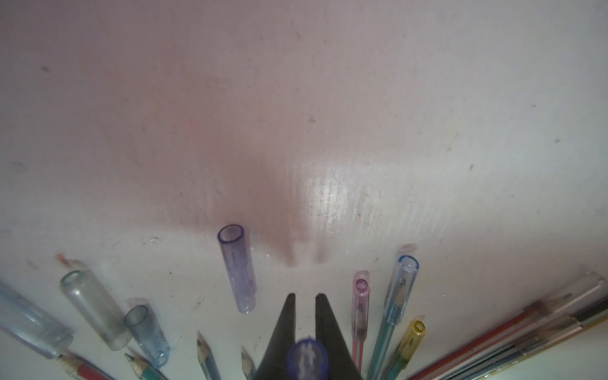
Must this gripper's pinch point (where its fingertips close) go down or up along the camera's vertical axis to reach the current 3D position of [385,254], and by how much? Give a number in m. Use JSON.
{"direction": "up", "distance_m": 0.018}

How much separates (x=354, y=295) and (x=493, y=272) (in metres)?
0.087

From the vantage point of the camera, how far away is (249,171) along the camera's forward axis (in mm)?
79

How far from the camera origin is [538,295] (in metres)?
0.149

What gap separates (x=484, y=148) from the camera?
0.279 ft

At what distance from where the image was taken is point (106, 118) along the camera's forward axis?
65mm

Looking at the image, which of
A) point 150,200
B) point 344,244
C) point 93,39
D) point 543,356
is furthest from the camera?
point 543,356

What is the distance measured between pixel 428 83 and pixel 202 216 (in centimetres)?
9.5

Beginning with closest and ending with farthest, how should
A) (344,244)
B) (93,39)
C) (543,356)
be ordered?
1. (93,39)
2. (344,244)
3. (543,356)

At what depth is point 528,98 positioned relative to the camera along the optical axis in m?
0.077

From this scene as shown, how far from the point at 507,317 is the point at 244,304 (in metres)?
0.193

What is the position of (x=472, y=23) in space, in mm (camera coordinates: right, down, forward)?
(50, -46, 64)

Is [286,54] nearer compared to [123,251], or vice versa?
[286,54]

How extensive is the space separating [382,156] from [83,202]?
112 millimetres

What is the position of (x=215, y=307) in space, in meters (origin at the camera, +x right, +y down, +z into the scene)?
(-0.049, 0.062, 0.116)

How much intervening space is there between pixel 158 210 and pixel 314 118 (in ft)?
0.224

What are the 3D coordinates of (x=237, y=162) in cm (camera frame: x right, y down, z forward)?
(-2.4, -0.8, 7.7)

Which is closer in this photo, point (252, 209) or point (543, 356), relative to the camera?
point (252, 209)

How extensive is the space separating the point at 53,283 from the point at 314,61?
0.142 meters

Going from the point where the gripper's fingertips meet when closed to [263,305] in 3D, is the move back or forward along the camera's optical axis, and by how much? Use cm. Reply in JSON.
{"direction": "forward", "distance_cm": 2.5}

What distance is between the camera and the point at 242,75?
6.4 cm

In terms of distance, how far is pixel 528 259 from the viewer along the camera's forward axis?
4.96 inches

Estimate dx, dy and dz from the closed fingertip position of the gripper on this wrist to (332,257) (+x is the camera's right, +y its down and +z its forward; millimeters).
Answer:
(13, -17, 11)

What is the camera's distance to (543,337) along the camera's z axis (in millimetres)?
173

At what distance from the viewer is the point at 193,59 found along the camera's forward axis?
6.1 cm

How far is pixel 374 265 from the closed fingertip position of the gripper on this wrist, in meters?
0.042
